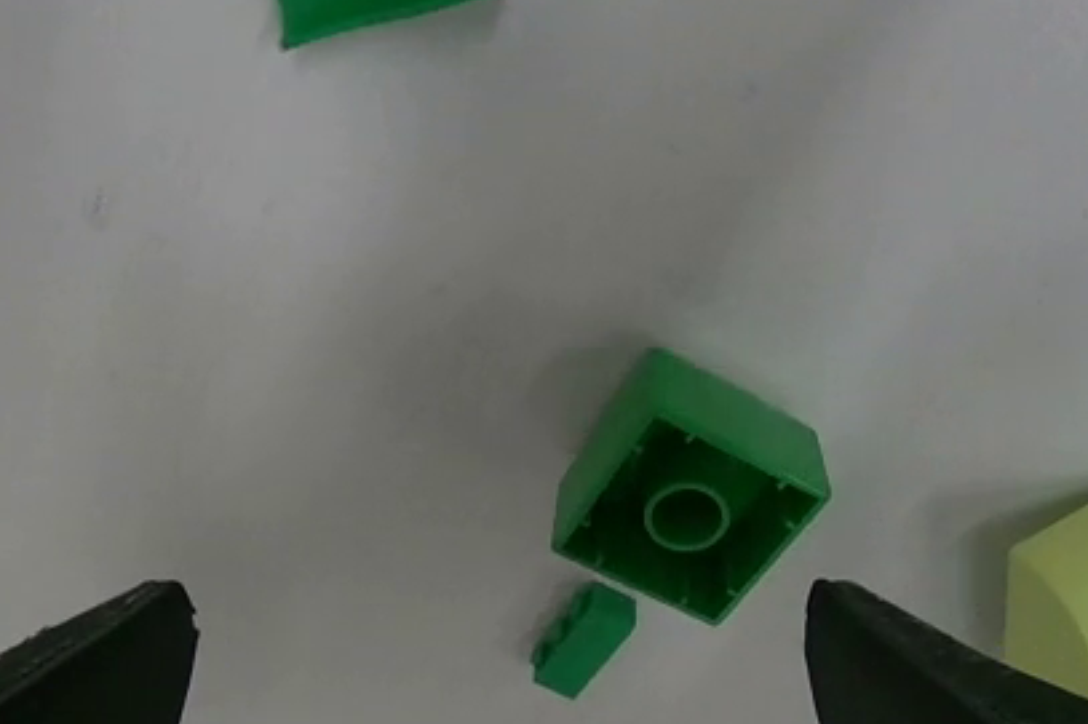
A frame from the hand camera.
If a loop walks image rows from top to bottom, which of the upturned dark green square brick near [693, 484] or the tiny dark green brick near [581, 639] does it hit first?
The upturned dark green square brick
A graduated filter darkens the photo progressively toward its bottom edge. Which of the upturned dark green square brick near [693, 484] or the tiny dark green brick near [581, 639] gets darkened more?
The tiny dark green brick
